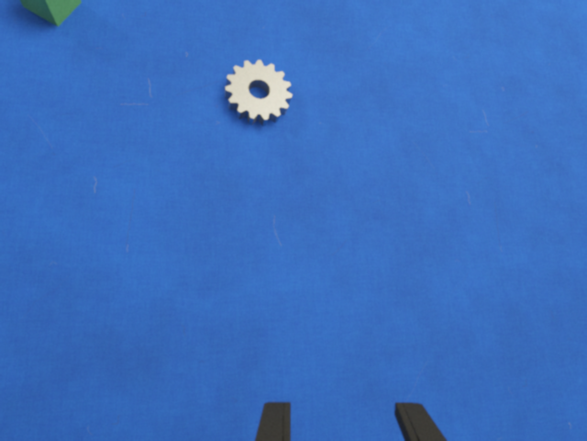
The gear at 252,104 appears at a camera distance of 27.2 centimeters.
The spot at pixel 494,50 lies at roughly 35.2 centimeters from the camera.
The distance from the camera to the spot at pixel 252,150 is 27.4 centimeters.
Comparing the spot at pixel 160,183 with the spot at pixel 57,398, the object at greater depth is the spot at pixel 160,183.
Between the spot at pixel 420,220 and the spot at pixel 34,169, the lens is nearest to the spot at pixel 34,169.
